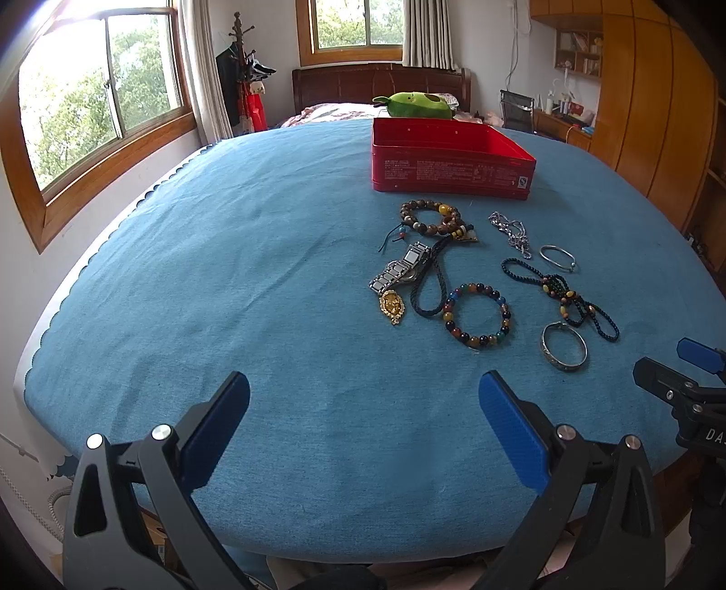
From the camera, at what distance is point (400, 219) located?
12.38 inches

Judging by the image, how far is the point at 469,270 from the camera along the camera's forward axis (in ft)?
0.838

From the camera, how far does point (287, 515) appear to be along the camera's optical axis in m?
0.124

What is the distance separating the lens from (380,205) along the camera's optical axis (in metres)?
0.337

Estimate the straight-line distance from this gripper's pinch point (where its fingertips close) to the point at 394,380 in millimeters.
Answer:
61

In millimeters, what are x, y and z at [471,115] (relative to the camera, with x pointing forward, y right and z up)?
(2130, 1030, 1773)

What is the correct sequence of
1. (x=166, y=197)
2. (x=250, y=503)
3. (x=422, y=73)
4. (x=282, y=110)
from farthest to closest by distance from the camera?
(x=282, y=110) → (x=422, y=73) → (x=166, y=197) → (x=250, y=503)

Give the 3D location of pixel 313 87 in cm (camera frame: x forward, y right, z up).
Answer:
(215.0, -50.9, 209.6)

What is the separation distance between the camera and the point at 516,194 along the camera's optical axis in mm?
353

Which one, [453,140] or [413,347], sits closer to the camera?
[413,347]

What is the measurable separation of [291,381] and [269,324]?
0.189 ft

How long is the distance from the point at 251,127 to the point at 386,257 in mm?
2363

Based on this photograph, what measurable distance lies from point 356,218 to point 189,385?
0.248m

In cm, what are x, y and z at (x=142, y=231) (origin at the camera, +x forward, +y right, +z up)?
(35.5, -37.9, 11.6)

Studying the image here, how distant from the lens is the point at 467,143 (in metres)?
0.493

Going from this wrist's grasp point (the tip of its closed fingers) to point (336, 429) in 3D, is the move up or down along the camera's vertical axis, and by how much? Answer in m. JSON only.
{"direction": "down", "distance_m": 0.047}

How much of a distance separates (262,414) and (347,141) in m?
0.577

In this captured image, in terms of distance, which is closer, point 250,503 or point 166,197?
point 250,503

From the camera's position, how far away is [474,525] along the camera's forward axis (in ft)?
0.369

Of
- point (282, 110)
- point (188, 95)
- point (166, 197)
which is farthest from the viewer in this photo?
point (282, 110)

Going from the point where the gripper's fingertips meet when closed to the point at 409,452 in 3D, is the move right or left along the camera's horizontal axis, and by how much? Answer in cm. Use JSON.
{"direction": "right", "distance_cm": 2.7}

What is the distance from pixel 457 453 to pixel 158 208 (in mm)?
589

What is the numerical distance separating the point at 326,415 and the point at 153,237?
38.8 centimetres

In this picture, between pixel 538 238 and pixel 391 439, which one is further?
pixel 538 238

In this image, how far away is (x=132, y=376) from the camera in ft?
0.594

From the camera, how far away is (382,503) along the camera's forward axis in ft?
0.422

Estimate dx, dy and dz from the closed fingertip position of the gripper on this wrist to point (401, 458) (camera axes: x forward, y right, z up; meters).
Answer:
(0.017, 0.022, -0.061)
